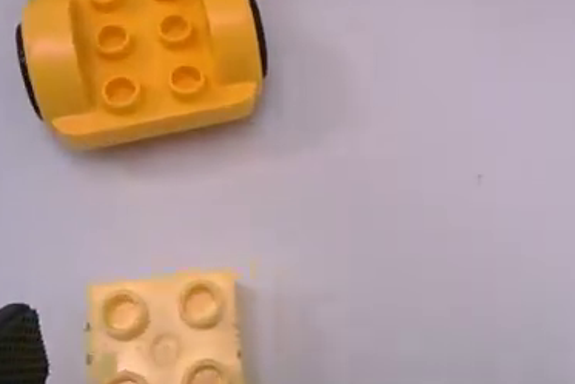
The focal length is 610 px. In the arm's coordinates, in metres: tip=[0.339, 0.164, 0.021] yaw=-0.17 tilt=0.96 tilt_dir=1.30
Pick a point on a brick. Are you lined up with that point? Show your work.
Brick: pixel (167, 383)
Going straight down, the gripper lands at: (295, 374)
Offset right in the image ≈ -0.029 m
Offset up in the image ≈ -0.004 m
Image right, in the arm's axes = (cos(yaw), sin(yaw)) = (cos(-0.17), sin(-0.17)) = (0.986, -0.169)
Image up, in the arm's axes = (-sin(yaw), cos(yaw)) = (0.169, 0.986)
Move = offset right × image right + offset up × image up = -0.029 × (0.986, -0.169) + (-0.004) × (0.169, 0.986) = (-0.029, 0.001) m
New position = tip + move = (0.339, 0.164) + (-0.029, 0.001) = (0.310, 0.165) m
Distance to move = √((-0.029)² + 0.001²) = 0.029 m
Lined up (within 0.02 m)? 0.029 ≥ 0.02, so no
